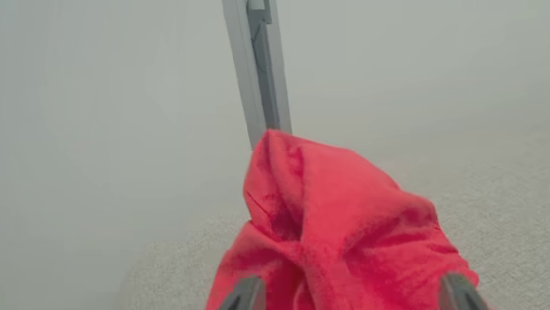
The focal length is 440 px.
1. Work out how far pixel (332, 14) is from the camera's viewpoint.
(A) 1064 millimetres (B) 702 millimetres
B
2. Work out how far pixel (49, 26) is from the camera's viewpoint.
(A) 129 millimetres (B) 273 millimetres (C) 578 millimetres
C
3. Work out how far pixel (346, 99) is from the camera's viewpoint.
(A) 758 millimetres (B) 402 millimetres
A
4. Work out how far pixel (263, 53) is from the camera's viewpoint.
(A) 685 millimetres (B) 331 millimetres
A
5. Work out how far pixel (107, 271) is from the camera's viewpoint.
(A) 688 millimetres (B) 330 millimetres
A
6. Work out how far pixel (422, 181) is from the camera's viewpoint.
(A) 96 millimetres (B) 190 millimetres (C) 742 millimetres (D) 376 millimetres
D
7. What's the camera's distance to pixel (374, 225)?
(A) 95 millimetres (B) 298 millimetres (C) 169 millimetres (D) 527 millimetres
C
